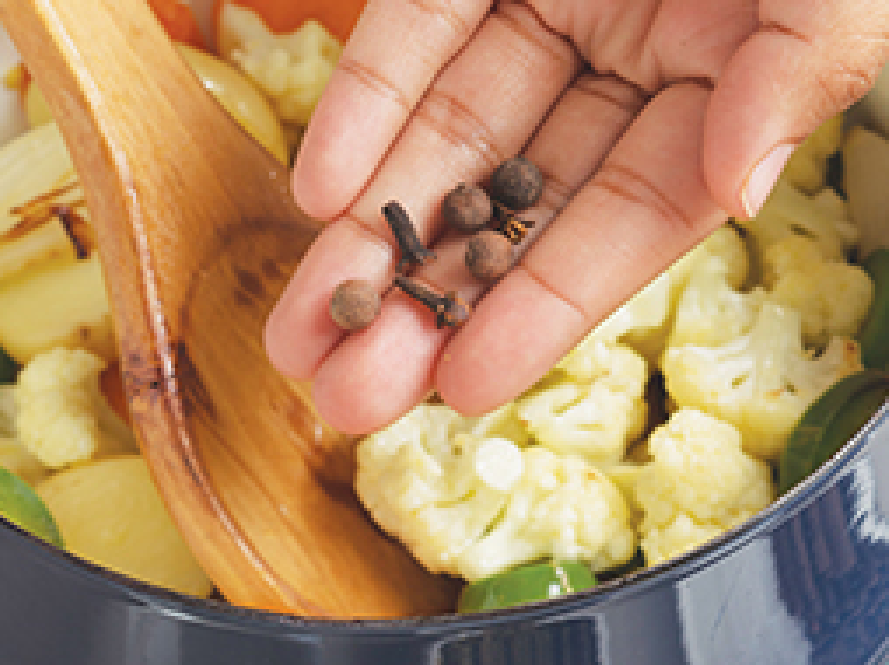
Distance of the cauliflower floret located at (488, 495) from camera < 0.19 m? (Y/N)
N
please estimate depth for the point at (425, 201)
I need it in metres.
0.455
